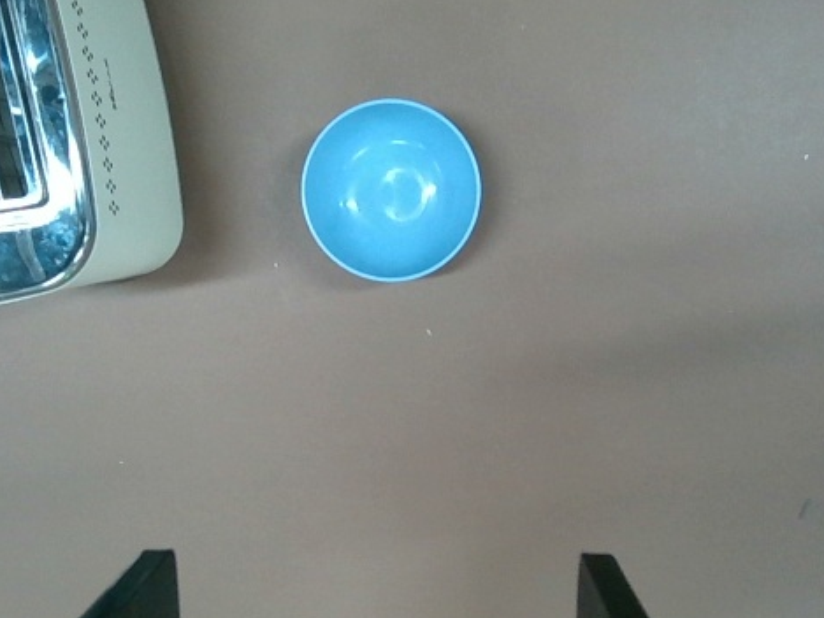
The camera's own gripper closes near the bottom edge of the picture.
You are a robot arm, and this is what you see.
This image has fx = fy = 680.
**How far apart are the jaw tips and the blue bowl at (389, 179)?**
My estimate: 16.9 in.

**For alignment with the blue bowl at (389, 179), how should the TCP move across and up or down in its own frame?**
The gripper should go 0.6 in to the left and 6.1 in up.

